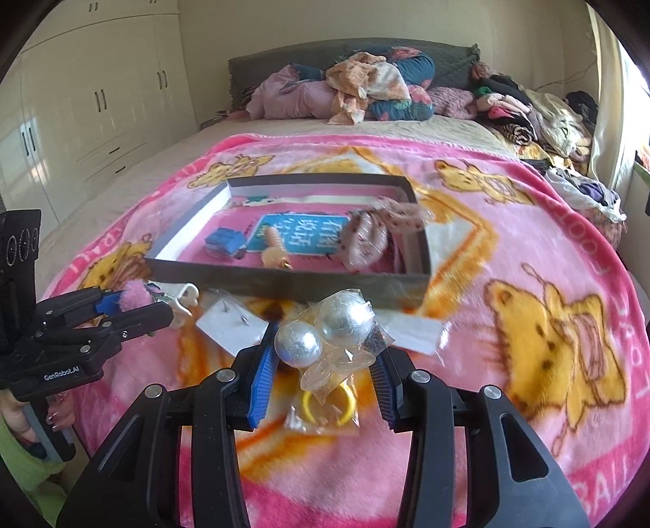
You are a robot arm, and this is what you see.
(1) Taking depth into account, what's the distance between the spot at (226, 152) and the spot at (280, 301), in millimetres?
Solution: ~649 mm.
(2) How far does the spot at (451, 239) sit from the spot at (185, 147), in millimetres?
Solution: ~1352 mm.
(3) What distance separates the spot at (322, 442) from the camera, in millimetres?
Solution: ~139 mm.
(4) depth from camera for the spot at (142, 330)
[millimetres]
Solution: ~128 mm.
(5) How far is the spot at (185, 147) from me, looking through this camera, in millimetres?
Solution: ~1085 mm.
